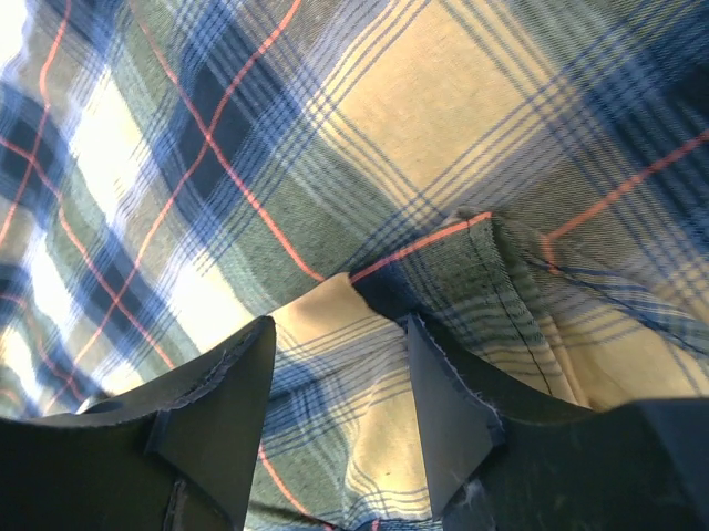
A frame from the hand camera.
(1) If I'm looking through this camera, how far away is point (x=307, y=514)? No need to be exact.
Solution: Around 20 centimetres.
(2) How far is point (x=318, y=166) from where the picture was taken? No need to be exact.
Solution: 14 centimetres from the camera.
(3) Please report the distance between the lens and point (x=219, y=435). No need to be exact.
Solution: Point (x=219, y=435) sits about 9 centimetres away.
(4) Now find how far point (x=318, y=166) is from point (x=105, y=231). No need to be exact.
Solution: I'd say 14 centimetres.
